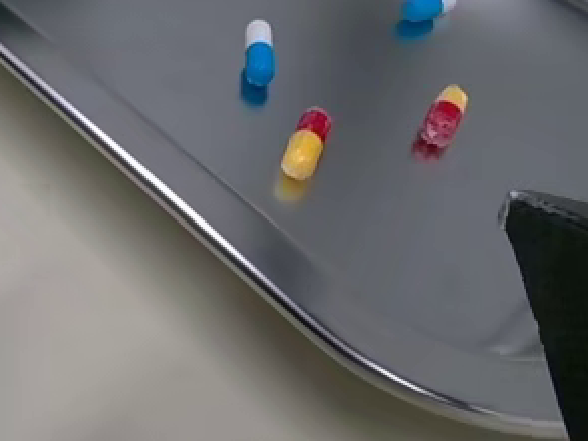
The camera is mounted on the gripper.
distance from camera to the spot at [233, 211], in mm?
~138 mm
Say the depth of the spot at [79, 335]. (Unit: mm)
~141 mm
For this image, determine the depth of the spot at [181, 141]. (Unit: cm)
~18.0 cm
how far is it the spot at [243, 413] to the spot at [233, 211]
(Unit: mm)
~35 mm
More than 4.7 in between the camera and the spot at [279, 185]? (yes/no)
yes
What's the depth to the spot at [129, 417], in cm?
~13.3 cm
